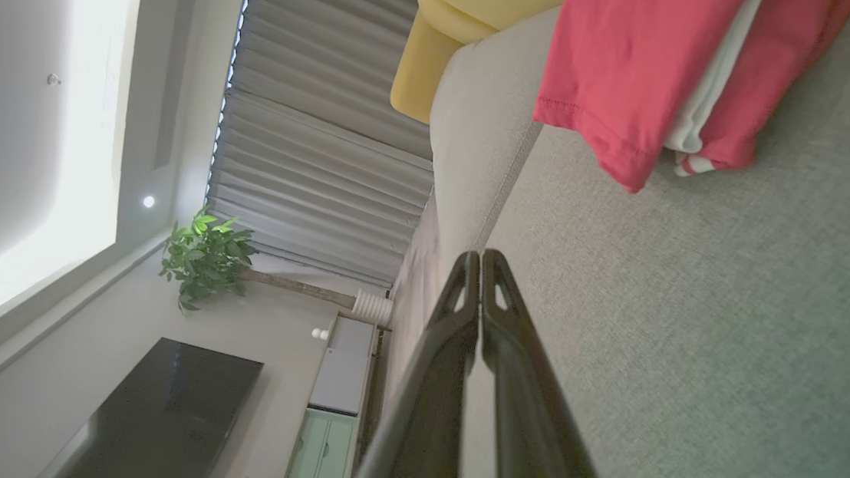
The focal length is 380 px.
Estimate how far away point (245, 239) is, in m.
3.192
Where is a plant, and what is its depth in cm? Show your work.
Position in the image: (209, 248)
Edge pixels: (192, 310), (217, 220)
Span in pixels = √((217 - 192)² + (310 - 220)²) = 93 px
True span ≈ 77.1 cm
Depth = focal length · true span / span in pixels = 380 · 77.1 / 93 = 315.0 cm
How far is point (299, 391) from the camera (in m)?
2.738
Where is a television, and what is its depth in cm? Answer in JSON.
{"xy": [154, 433], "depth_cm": 205.0}
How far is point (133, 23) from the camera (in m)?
2.311
